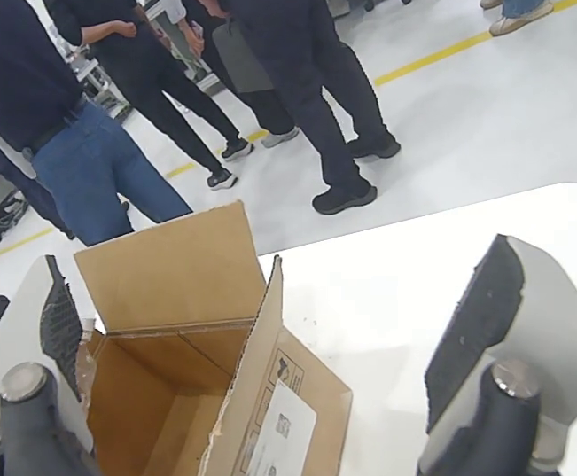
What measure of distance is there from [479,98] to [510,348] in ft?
6.81

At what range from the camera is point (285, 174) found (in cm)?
239.2

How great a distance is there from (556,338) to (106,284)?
51.8 cm

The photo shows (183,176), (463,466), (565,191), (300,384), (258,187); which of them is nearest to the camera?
(463,466)

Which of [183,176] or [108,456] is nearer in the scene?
[108,456]

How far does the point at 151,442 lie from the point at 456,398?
24.10 inches

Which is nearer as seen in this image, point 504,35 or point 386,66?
point 504,35

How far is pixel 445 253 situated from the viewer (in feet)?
1.83

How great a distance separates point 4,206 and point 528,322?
5724 mm

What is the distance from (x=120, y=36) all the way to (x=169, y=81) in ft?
1.16

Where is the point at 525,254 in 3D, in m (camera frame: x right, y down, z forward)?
(0.050, 0.004, 0.092)

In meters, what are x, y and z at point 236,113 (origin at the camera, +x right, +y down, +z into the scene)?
(-0.455, -0.991, 3.395)

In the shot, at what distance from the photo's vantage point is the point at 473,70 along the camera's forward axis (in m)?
2.05

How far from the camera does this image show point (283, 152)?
2603 millimetres

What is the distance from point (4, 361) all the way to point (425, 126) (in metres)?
2.07

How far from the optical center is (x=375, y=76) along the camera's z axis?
100.97 inches

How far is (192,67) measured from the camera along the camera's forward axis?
3.65 metres

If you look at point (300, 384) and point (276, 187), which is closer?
point (300, 384)

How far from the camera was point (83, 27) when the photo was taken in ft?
6.53

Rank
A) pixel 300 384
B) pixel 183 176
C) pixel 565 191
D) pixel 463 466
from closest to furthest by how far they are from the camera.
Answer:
pixel 463 466 → pixel 300 384 → pixel 565 191 → pixel 183 176

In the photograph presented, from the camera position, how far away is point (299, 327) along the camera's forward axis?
613 mm

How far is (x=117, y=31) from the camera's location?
80.90 inches

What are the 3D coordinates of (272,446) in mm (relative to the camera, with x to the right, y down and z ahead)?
(-17, 181, 363)
